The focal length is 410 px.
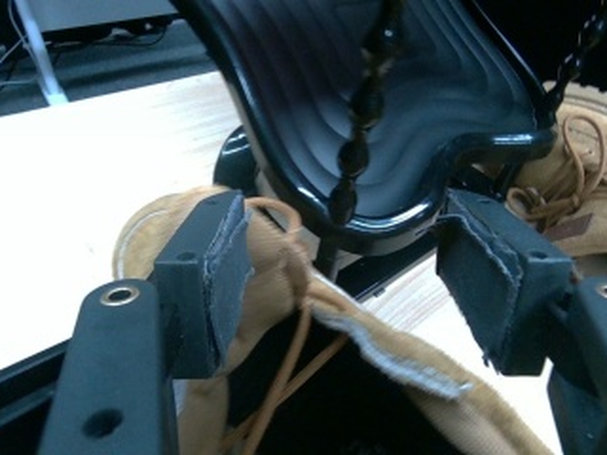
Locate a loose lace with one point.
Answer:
[287, 370]

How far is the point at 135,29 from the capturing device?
201.9cm

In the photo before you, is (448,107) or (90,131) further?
(90,131)

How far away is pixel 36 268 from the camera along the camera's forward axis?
0.312 meters

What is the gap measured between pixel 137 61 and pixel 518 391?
6.624 feet

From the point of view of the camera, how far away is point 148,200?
0.374m

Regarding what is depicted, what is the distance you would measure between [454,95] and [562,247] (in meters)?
0.147

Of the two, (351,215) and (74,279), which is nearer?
(351,215)

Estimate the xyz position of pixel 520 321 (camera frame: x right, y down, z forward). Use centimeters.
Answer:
(4.2, 1.8, 7.9)

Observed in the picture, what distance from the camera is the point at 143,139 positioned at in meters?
0.433

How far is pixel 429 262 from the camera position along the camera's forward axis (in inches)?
14.14

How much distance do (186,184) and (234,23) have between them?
175 millimetres

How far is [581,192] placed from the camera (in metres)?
0.337

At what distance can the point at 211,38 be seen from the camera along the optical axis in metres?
0.249

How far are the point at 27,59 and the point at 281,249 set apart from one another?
6.938 feet

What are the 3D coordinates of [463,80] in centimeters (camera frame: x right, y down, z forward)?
(13.3, -12.2, 33.8)

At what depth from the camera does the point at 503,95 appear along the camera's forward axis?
35.1cm

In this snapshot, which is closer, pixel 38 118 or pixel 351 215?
pixel 351 215
